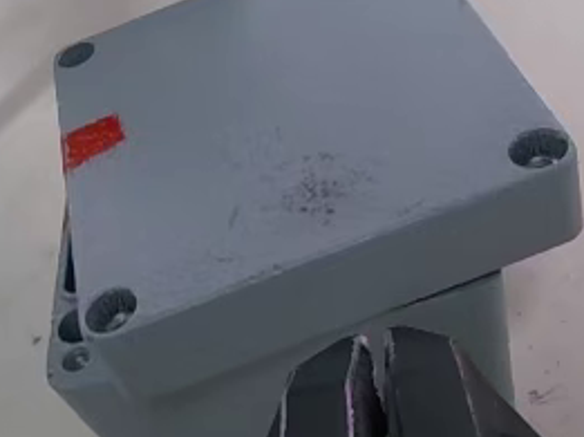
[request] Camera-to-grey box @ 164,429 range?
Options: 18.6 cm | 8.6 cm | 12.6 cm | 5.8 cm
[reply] 12.6 cm
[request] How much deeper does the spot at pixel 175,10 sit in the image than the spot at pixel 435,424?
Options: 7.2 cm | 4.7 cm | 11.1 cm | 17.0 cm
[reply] 7.2 cm
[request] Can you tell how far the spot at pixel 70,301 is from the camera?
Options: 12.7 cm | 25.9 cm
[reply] 12.7 cm
